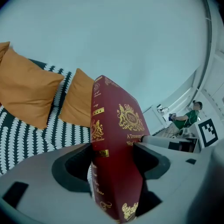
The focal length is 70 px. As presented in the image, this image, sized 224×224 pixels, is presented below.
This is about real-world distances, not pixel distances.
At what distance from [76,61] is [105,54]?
221 mm

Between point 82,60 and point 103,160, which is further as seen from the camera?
point 82,60

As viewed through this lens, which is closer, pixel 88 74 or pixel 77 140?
pixel 77 140

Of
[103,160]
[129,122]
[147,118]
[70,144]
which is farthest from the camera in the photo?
[147,118]

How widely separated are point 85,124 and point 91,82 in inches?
12.71

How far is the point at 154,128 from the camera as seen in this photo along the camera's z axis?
115.2 centimetres

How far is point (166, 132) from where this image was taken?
4.149 feet

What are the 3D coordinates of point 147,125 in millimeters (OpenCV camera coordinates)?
(747, 269, 1264)

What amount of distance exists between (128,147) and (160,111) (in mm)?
1818

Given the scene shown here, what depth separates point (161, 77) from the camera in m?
0.715

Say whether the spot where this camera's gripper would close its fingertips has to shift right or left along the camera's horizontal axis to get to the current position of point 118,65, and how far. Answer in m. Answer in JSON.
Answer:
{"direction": "right", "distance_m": 0.050}

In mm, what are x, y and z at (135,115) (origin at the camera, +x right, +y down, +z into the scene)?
(48, 7, 133)

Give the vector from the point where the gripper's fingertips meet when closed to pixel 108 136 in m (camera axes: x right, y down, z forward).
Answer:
(-0.012, -0.022, -0.032)

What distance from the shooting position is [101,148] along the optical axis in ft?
0.235

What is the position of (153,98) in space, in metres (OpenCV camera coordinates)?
(0.720, -0.242, 1.048)

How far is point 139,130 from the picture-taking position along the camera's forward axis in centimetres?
12.1

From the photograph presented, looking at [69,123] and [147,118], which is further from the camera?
[147,118]

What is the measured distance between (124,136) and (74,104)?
0.415 meters

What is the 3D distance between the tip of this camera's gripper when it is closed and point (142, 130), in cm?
5.9

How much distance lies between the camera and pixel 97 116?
3.68 inches

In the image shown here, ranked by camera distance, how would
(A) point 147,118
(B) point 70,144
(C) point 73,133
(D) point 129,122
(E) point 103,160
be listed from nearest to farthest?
(E) point 103,160, (D) point 129,122, (B) point 70,144, (C) point 73,133, (A) point 147,118

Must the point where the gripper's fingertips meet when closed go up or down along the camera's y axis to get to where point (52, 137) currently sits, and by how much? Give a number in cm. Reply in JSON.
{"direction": "down", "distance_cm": 10.8}

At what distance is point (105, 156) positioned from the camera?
6.6cm

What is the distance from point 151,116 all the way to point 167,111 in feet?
2.179

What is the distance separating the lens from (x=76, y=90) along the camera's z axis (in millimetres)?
364

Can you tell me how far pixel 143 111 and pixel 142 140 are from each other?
1.374 m

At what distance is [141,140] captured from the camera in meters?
0.107
